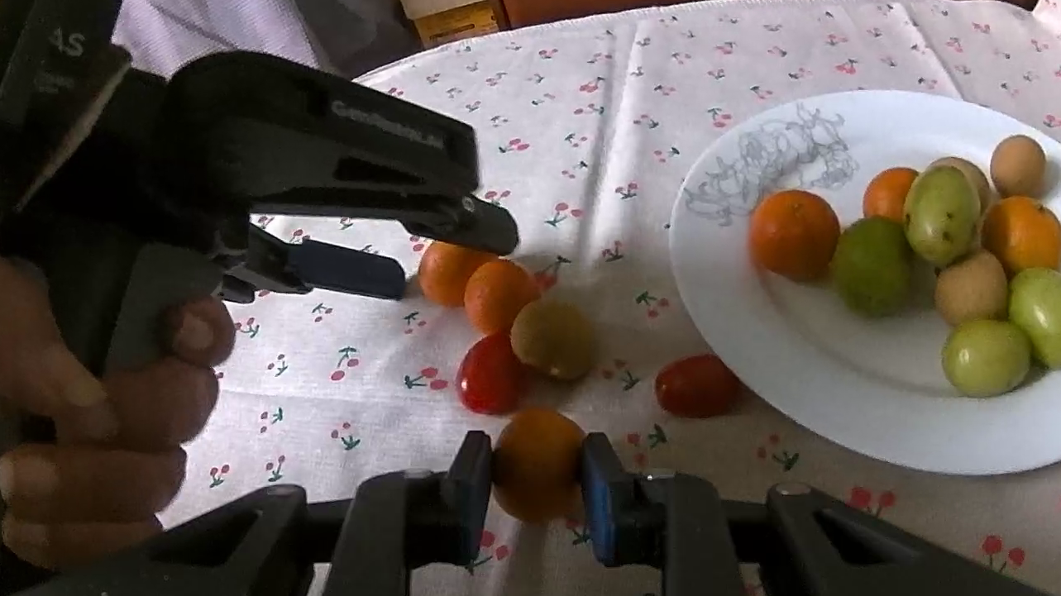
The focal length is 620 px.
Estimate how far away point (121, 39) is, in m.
0.505
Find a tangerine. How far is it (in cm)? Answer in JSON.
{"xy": [446, 266], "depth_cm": 23.5}
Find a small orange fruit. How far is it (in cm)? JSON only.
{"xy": [501, 285], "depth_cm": 21.8}
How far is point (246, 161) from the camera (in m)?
0.130
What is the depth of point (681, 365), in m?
0.183
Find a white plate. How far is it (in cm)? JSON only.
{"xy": [869, 386], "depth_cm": 16.2}
